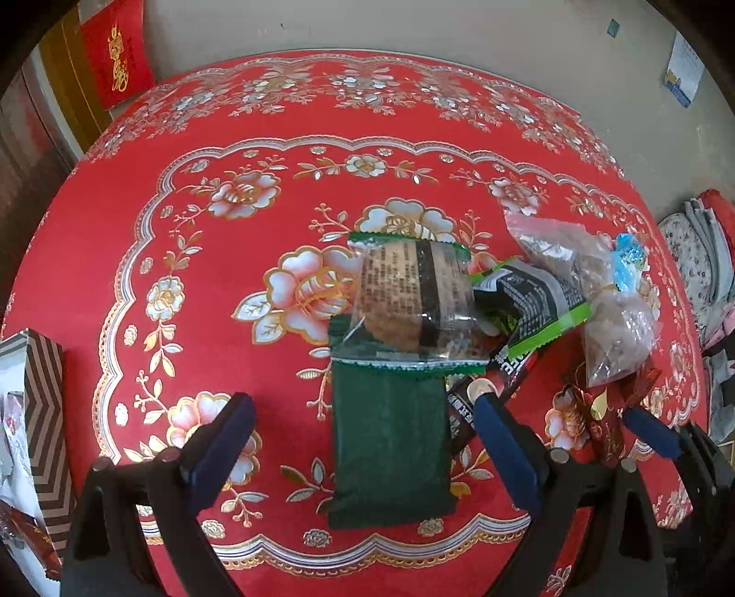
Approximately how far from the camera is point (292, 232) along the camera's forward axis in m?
0.151

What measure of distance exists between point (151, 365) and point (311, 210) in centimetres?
12.7

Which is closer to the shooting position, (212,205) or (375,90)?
(212,205)

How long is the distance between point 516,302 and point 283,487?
0.421ft

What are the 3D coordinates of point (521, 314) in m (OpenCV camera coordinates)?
(0.067, -0.001, 0.106)

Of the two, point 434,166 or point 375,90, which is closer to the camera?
point 434,166

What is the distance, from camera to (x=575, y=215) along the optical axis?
190 millimetres

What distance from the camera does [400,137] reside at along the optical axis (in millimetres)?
198

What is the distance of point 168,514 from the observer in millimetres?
43

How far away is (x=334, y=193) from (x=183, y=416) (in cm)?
15.3

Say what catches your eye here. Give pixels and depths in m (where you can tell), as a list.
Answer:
- red flowered tabletop (184,257): 0.139 m
- flat dark green packet (391,441): 0.104 m
- striped cardboard box (46,413)

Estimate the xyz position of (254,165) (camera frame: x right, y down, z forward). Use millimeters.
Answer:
(-78, -109, 171)

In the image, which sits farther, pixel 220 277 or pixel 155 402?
pixel 220 277

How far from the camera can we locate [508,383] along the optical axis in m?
0.120

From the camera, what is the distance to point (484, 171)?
0.631 ft

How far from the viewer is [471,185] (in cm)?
18.2

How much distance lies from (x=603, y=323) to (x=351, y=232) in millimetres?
139

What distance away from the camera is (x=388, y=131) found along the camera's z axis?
0.656 ft
